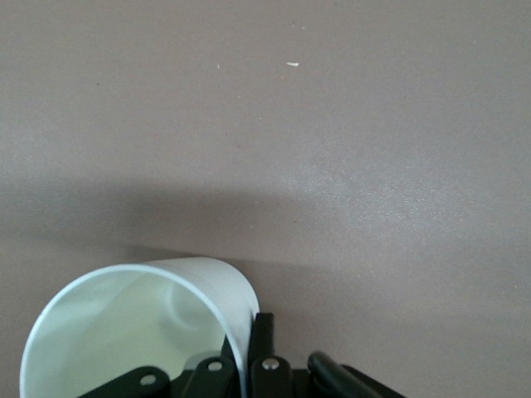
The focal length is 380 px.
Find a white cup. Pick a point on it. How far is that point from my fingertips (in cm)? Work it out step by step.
Where the fingertips would meet: pixel (244, 334), depth ≈ 16.4 cm
White cup: pixel (160, 314), depth ≈ 18.9 cm
Ahead = object depth - fingertip depth = 18.9 - 16.4 = 2.5 cm
Right of the fingertips ≈ -4.3 cm
Down from the fingertips ≈ 0.0 cm
Straight-line distance = √(ahead² + right² + down²) = √(2.5² + (-4.3)² + 0.0²) = 5.0 cm
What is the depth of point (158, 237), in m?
0.20
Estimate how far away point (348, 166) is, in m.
0.20
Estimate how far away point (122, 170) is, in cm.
19.8
